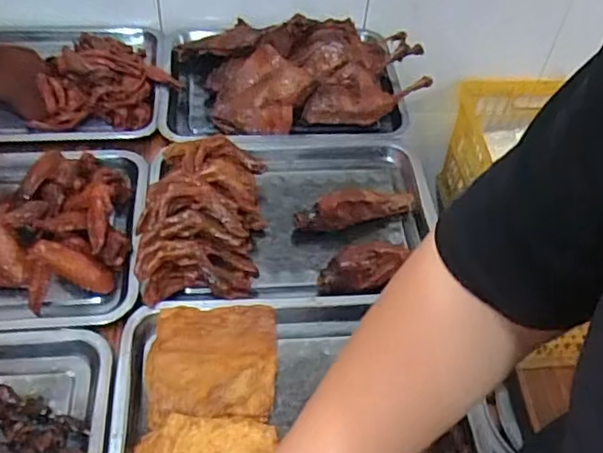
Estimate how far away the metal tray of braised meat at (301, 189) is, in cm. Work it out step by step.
Edge pixels: (257, 207), (432, 207)
Actual size ~ 21.1 cm
Size in pixels = 432 - 257 = 175 px
Focal length ~ 630 px
Distance = focal length * actual size / size in pixels = 630 * 21.1 / 175 = 76.0 cm
